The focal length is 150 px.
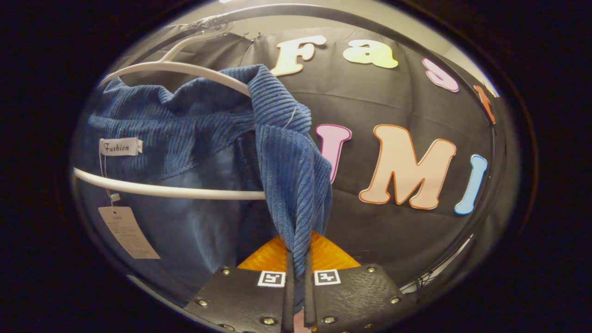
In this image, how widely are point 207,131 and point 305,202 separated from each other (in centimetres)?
9.5

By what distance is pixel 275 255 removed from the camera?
88 mm

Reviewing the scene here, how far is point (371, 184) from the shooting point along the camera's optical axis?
17.42 inches

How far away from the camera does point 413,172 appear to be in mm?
380

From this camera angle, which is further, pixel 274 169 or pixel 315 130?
pixel 315 130

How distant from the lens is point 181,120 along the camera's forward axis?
0.269 ft

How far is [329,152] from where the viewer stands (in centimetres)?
48.4

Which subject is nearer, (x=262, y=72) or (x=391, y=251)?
(x=262, y=72)

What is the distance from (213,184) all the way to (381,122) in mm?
491

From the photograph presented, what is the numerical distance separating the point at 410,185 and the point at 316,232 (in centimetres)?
46.0

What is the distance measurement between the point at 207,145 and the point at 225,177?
34 millimetres

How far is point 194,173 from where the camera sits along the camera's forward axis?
0.310 ft

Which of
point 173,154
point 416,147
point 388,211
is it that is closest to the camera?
point 173,154

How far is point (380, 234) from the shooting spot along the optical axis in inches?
18.14

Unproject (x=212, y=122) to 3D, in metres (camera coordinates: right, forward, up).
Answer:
(-0.066, 0.096, 0.042)

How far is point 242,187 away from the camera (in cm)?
13.0

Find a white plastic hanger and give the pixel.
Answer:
(176, 190)

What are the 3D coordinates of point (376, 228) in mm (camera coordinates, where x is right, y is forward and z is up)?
(302, 465, -252)
